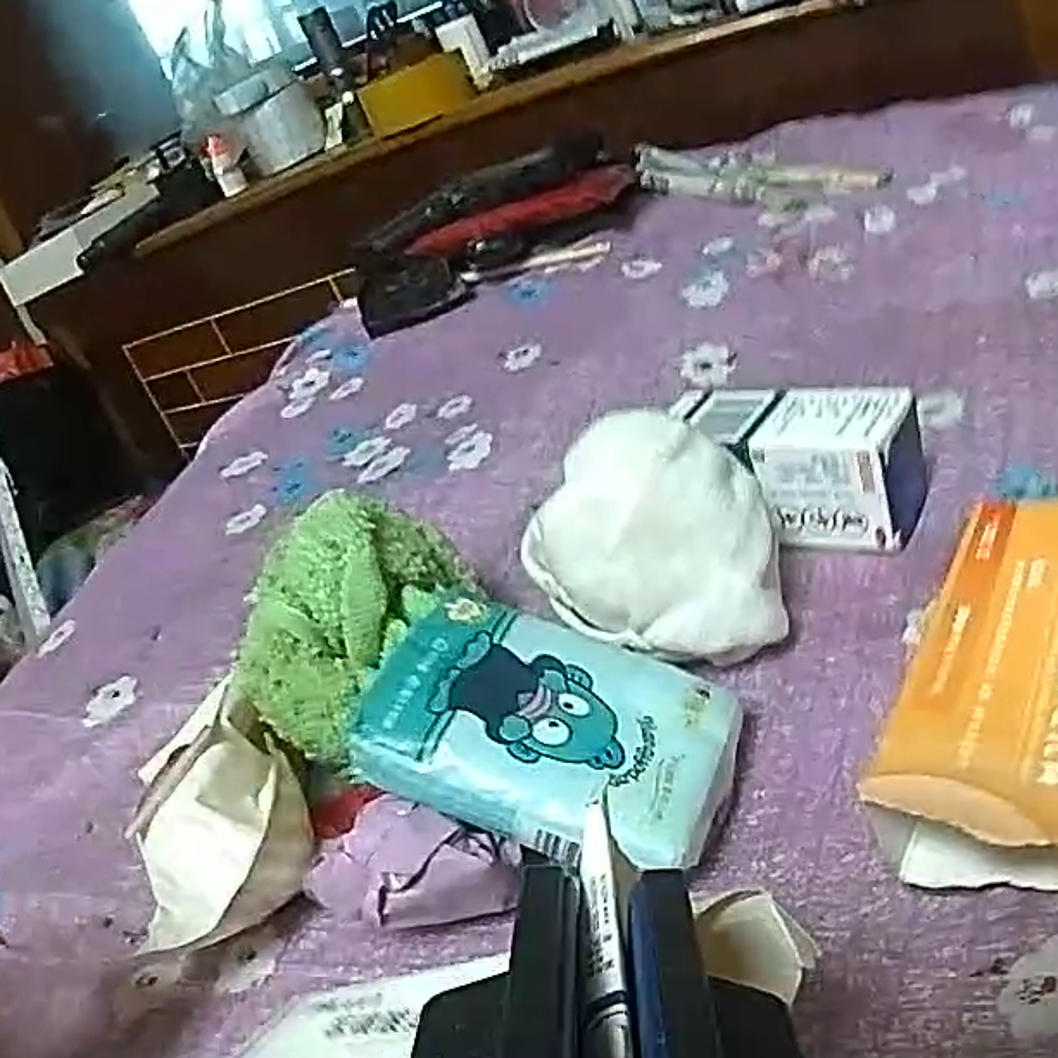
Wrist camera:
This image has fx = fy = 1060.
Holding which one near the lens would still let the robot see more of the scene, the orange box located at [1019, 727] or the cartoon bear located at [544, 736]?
the cartoon bear
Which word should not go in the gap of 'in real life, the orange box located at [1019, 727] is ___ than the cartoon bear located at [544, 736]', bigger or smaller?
smaller
